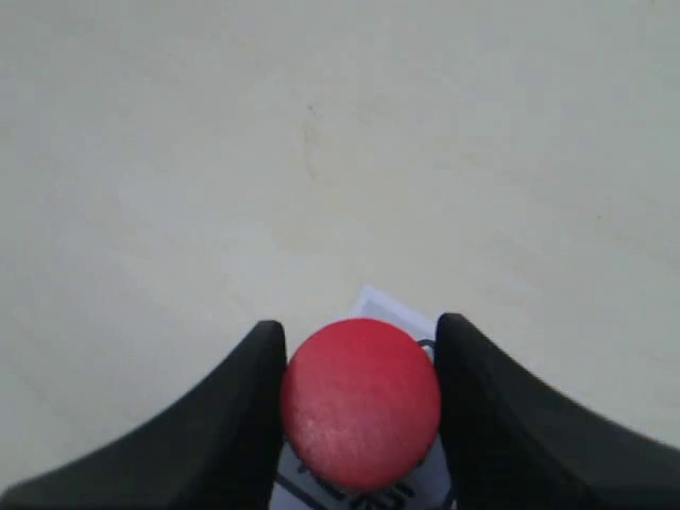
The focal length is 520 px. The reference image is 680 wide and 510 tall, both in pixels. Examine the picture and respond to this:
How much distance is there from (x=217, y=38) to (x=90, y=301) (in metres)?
0.140

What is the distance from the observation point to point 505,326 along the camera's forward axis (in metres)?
0.183

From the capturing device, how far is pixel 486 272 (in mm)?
193

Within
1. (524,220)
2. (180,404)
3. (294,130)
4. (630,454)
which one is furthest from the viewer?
(294,130)

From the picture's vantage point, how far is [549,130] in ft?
0.718

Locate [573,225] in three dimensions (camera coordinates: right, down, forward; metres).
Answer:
(0.088, -0.003, 0.198)

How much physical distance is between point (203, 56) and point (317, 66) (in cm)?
5.7

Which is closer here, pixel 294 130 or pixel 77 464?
pixel 77 464

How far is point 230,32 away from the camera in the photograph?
0.262 metres

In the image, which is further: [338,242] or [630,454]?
[338,242]

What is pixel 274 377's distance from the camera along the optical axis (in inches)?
4.07

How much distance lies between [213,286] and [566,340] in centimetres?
12.8

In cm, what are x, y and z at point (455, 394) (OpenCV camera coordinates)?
(2.2, 3.1, 10.1)

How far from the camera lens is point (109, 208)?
8.64 inches

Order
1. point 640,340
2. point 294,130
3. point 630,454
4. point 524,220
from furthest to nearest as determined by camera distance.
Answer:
point 294,130
point 524,220
point 640,340
point 630,454

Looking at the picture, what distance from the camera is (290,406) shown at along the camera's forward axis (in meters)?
0.107

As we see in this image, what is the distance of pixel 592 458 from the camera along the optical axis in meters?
0.060

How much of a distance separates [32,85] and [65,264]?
103 millimetres

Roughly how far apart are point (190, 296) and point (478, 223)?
0.113 metres

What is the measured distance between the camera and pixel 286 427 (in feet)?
0.348

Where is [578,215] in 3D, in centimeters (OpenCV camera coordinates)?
(9.1, -0.7, 20.0)

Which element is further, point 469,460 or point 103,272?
point 103,272

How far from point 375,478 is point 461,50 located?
20.0cm
